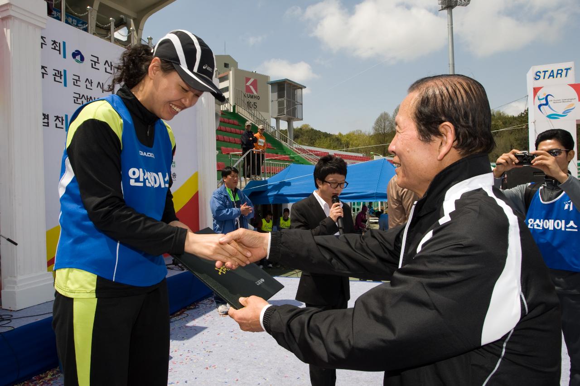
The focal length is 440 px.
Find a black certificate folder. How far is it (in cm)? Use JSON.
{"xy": [231, 277], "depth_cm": 125.4}
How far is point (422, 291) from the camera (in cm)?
79.1
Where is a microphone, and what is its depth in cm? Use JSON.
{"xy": [339, 218], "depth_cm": 217.5}
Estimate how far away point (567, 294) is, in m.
1.889
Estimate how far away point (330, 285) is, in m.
2.016
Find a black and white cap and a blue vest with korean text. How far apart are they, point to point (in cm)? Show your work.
Black and white cap: at (190, 60), depth ≈ 124.8 cm
Blue vest with korean text: at (136, 196), depth ≈ 120.9 cm
Gap across the image ≈ 41.2 cm
Depth gap = 124.8 - 120.9 = 3.9 cm
Distance = √(gap across the image² + depth gap²) = √(41.2² + 3.9²) = 41.4 cm
